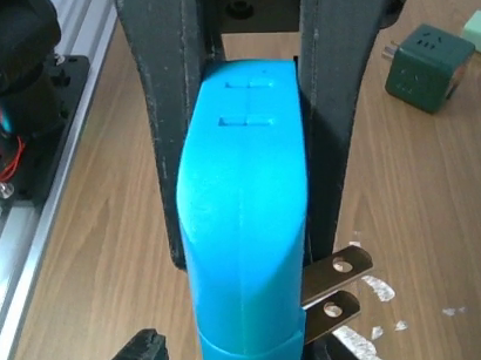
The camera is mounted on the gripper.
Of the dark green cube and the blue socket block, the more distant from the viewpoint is the dark green cube.
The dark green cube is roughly 6.5 centimeters across.
